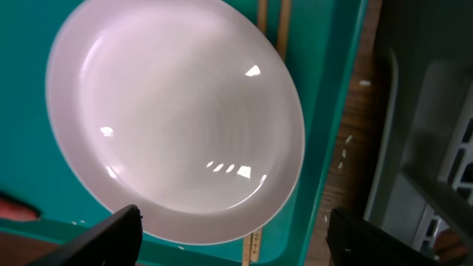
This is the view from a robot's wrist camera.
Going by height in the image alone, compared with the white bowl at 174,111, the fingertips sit lower.
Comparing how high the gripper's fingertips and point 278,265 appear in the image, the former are higher.
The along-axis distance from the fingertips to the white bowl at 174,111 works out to 9.3 centimeters.
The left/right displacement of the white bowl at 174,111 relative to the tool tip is 4.4 centimeters left.
